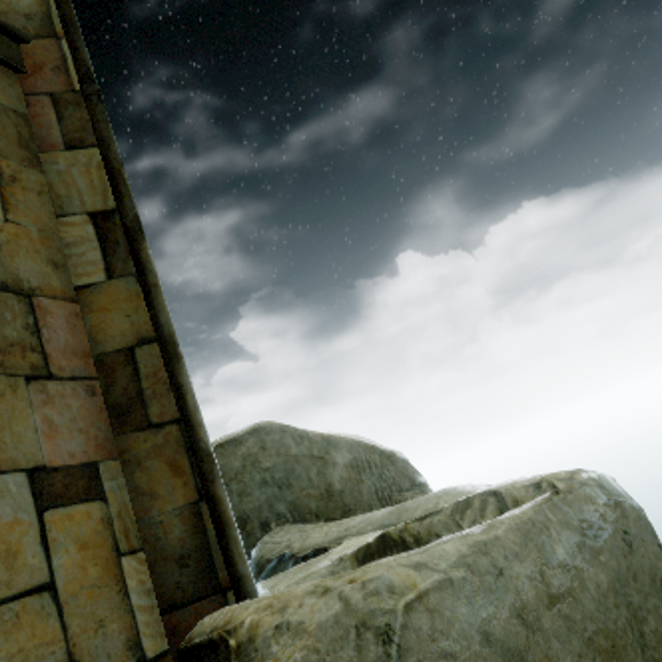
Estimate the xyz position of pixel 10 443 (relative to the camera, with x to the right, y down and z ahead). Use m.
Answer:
(-1.28, 0.44, 2.50)

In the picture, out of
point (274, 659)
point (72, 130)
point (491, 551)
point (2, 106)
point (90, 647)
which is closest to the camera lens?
point (274, 659)

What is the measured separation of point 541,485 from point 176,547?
5.92 feet

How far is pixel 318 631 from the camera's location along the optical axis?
235 centimetres

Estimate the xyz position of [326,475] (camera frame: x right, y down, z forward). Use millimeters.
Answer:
(-125, 2454, 11206)

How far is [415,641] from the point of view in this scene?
90.3 inches

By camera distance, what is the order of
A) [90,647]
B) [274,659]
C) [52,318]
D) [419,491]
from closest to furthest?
[274,659] < [90,647] < [52,318] < [419,491]

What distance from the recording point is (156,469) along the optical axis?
3064 mm

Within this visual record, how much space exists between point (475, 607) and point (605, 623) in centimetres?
76

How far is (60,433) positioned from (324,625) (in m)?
1.36

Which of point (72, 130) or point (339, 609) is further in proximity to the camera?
point (72, 130)

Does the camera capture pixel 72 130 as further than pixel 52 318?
Yes

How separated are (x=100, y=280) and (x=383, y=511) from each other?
238 inches

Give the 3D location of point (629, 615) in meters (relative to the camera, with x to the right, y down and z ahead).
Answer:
(1.30, 1.24, 2.99)

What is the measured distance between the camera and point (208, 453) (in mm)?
3109

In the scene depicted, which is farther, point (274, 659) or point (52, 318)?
point (52, 318)

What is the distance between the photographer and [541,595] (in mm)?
2674

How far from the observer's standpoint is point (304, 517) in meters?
10.8

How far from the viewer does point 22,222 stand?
3.10 meters

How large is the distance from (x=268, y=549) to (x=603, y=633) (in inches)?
287

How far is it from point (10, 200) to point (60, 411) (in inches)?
44.5

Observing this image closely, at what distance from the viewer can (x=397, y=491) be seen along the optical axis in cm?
1145

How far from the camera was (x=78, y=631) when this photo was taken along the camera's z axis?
244 cm
